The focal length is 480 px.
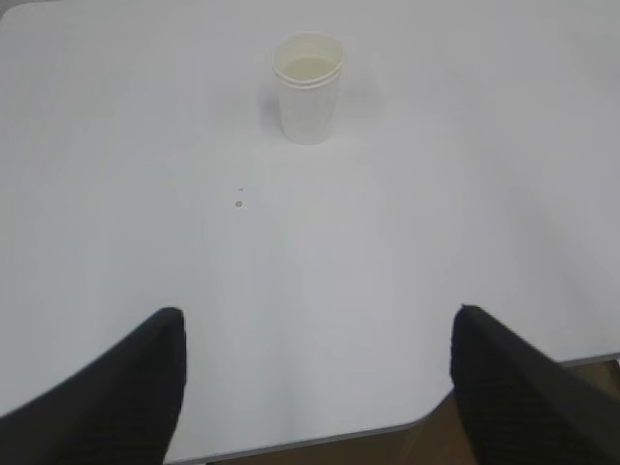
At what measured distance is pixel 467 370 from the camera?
103 mm

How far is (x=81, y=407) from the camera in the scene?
7.4cm

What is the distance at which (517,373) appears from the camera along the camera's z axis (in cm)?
8.4

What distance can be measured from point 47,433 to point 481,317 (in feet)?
0.270

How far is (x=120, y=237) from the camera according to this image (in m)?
0.423

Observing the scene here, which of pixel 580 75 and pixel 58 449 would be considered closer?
pixel 58 449

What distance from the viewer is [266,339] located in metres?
0.368

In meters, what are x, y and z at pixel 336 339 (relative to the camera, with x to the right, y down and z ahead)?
(0.020, 0.095, 0.368)

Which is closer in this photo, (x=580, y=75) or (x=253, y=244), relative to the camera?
(x=253, y=244)

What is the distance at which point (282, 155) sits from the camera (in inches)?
19.13

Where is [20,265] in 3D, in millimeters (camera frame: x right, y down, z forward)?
(-244, 41, 405)

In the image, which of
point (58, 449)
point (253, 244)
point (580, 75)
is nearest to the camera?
point (58, 449)

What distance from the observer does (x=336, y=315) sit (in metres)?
0.380

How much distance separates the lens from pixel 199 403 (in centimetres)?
33.9

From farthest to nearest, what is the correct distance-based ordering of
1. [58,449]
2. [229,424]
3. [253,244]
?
[253,244], [229,424], [58,449]

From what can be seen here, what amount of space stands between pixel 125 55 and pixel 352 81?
27.8cm

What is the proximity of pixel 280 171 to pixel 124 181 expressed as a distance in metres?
0.151

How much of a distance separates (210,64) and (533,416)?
22.18 inches

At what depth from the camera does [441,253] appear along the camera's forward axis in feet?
1.363

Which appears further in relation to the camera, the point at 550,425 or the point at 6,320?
the point at 6,320

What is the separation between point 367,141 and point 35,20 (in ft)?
1.553

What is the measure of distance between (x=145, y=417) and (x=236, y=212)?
0.355m

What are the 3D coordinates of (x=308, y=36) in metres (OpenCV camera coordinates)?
(-0.002, -0.177, 0.468)
